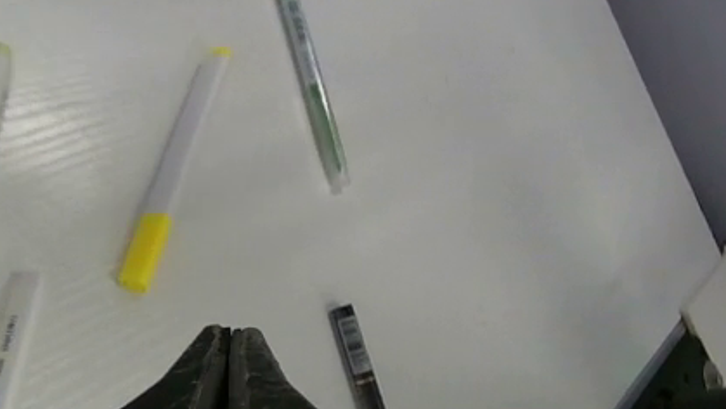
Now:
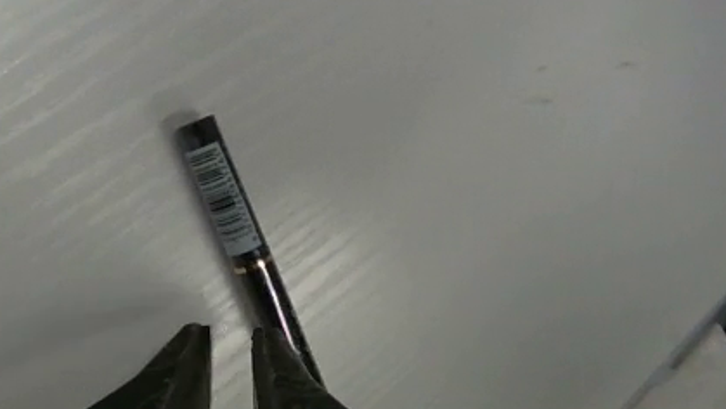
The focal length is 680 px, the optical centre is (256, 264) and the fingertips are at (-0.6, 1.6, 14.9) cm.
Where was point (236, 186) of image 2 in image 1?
[361, 339]
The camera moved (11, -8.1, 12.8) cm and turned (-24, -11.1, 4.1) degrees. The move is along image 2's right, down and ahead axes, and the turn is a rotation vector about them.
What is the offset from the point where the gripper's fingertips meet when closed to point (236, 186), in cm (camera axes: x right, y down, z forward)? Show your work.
Match in image 1: (361, 339)
Lens distortion: small
Without the rotation = (361, 339) rotated by (24, 11.1, -4.1) degrees = (507, 28)
Parallax in x = 507 - 236 = 271 px
Pixels from centre = 507 - 256 = 251 px
Depth = (focal length × move right - pixels from centre × move ahead) / parallax = (680 × 11 - 251 × 12.8) / 271 = (7480 - 3212.8) / 271 = 4267.2 / 271 = 15.7 cm
Right of the camera = (x - centre x) × depth / focal length = (236 - 256) × 15.7 / 680 = -0.5 cm
Down from the camera = (y - centre y) × depth / focal length = (186 - 264) × 15.7 / 680 = -1.8 cm
From the fingertips = (right, down, depth) - fingertips = (-0.5, -1.8, 15.7) - (-0.6, 1.6, 14.9) = (0.1, -3.4, 0.8) cm
Between the fingers? no
